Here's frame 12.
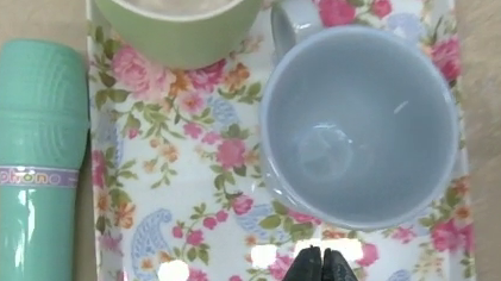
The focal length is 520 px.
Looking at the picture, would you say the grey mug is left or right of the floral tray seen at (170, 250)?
right
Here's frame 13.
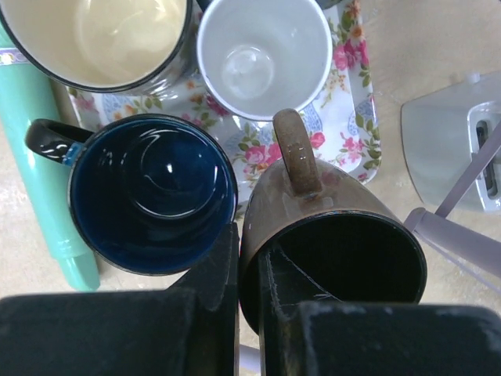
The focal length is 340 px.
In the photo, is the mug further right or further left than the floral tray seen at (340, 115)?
left
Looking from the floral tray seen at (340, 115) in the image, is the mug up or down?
down
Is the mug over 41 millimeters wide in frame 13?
yes
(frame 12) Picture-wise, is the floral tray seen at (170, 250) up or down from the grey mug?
down
